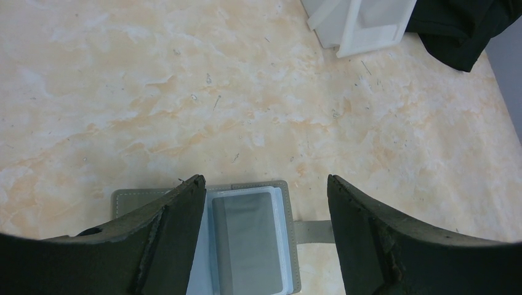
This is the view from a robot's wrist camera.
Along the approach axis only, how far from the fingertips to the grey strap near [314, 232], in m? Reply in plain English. Depth-wise, along the approach, the grey strap near [314, 232] lies in front of the fingers by 0.019 m.
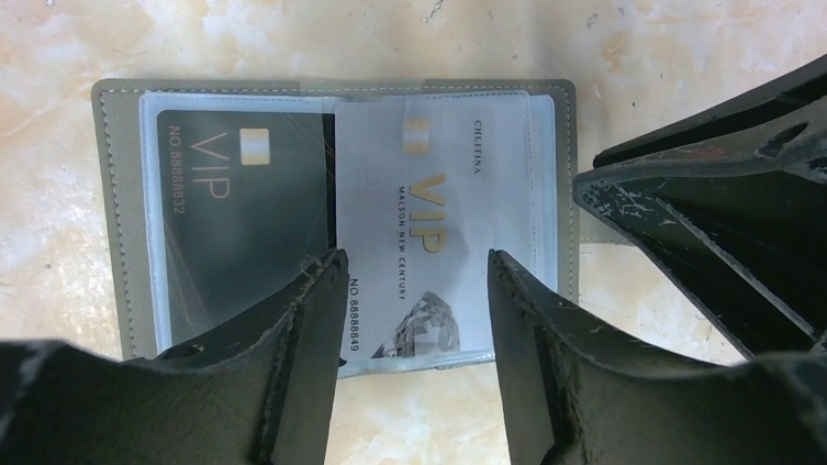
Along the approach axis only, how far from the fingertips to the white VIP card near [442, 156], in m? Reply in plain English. Depth-wise, along the approach, the white VIP card near [442, 156] lies in front of the fingers by 0.031 m.
